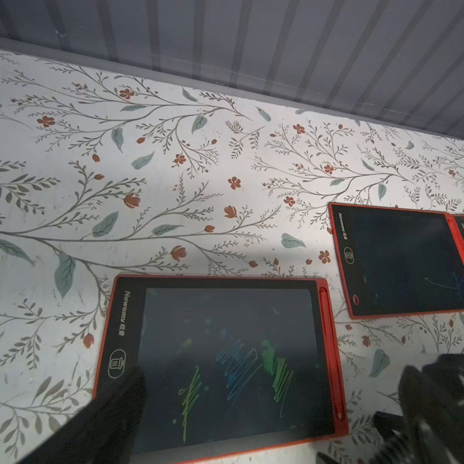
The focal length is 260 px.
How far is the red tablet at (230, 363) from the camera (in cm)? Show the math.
Physical size ≈ 21.9 cm
Opposite edges: (97, 373), (337, 356)
Size in the image = √((337 − 97)² + (373 − 356)²) = 241 px
Distance = focal length × physical size / size in the image = 260 × 21.9 / 241 = 23.6 cm
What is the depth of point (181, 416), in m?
0.214
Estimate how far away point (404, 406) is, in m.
0.093
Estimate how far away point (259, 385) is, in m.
0.240
